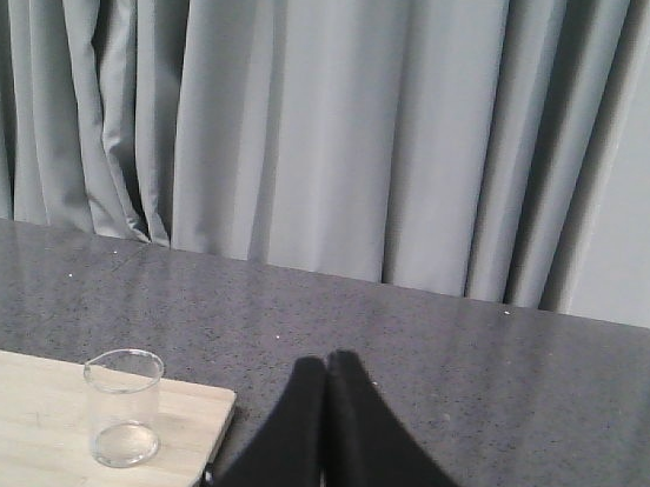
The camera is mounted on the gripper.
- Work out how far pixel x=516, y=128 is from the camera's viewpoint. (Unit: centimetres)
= 68.4
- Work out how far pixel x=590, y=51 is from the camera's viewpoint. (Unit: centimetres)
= 64.7
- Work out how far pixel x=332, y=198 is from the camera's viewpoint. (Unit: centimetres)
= 74.2
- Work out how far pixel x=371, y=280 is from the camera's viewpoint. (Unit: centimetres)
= 77.5
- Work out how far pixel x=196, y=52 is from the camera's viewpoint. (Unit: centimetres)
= 70.2
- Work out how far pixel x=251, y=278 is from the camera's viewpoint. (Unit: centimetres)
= 73.4
